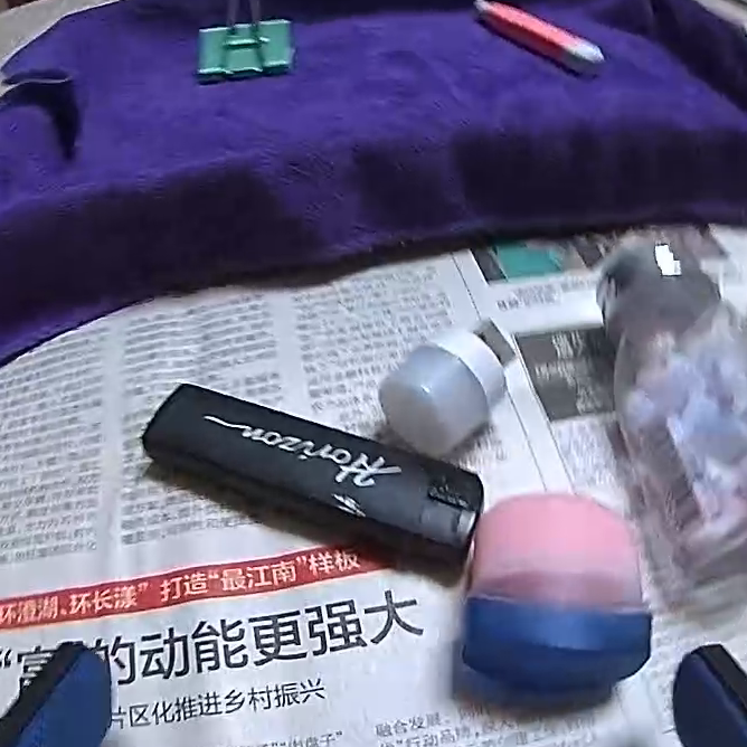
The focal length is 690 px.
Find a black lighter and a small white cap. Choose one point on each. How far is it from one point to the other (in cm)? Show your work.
Black lighter: pixel (311, 480), depth ≈ 14.5 cm
Small white cap: pixel (445, 390), depth ≈ 14.8 cm
Gap in the image plane ≈ 3.4 cm
Depth gap = 14.8 - 14.5 = 0.3 cm
Distance = √(gap in the image plane² + depth gap²) = √(3.4² + 0.3²) = 3.4 cm
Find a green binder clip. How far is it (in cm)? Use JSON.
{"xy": [244, 49], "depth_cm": 26.7}
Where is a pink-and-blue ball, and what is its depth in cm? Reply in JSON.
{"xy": [557, 592], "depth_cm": 12.0}
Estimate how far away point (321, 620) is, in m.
0.139
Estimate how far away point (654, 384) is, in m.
0.147
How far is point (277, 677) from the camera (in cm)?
13.1
